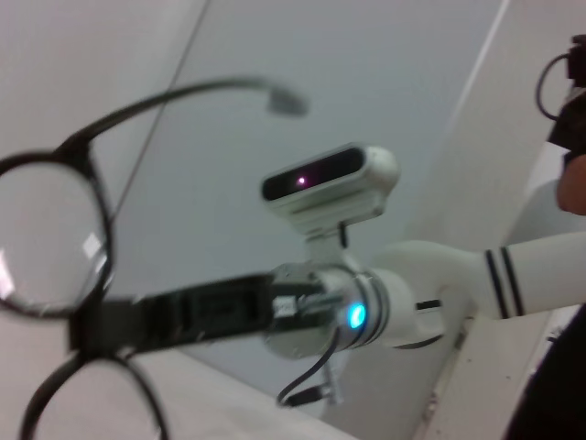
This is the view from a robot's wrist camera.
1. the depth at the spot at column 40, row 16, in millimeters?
522 mm
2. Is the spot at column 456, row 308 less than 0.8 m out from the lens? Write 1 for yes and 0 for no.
0
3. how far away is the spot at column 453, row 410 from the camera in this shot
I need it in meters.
1.785 m
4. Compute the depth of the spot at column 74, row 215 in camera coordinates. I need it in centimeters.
71.0 cm
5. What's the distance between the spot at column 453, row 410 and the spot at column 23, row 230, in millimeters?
1540 mm
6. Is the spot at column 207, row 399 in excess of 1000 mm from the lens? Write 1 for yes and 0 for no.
0
